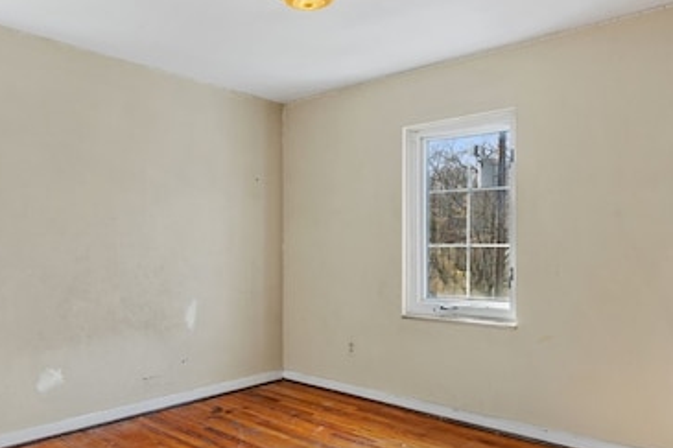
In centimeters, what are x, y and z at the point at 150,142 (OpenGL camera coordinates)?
(-133, 57, -388)

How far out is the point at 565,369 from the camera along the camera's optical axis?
10.5 feet

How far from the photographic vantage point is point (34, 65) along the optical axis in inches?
130

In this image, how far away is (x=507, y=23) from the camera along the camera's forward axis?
318 cm

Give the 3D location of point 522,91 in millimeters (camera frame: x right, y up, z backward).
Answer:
(1159, 818, -3466)

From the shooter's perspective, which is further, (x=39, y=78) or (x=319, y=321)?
(x=319, y=321)

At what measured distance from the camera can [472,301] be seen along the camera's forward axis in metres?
3.74

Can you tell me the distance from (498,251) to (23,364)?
10.1 feet

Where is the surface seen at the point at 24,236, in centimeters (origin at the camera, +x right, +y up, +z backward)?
(-187, -8, -322)

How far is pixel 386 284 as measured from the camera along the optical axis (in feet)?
13.4

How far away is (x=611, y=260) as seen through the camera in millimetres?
3078

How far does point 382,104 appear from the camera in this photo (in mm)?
4201

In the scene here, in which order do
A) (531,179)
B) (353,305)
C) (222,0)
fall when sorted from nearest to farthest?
(222,0) → (531,179) → (353,305)

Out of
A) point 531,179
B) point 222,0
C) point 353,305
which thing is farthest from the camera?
point 353,305

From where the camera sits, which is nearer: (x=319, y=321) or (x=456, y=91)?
(x=456, y=91)

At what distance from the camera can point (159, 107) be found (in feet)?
13.0

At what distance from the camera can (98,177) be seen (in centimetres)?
358

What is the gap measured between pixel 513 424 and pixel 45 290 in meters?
3.04

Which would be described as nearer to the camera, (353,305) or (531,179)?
(531,179)

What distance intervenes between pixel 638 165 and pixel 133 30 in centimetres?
298

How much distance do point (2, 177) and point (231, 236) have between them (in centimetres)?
172

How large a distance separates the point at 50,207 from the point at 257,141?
182 cm

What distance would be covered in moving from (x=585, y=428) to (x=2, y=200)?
143 inches
